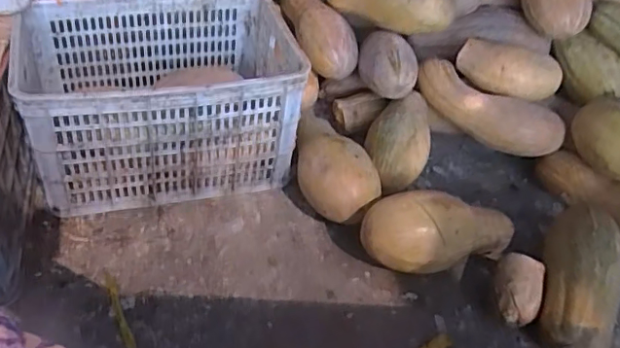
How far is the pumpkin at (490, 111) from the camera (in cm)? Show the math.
Edges: (418, 79), (561, 145)
Real size ≈ 33.2 cm
Size in pixels = sqrt((561 - 418)^2 + (145 - 79)^2) = 157 px
Focal length ≈ 540 px
Depth = focal length * real size / size in pixels = 540 * 33.2 / 157 = 114.2 cm
